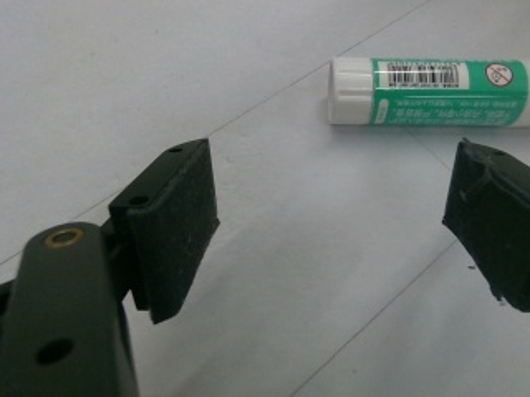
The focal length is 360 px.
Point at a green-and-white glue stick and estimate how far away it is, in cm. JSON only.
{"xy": [462, 91], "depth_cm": 12.9}
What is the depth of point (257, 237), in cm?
12.8
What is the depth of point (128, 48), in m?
0.16
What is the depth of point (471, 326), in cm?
11.8
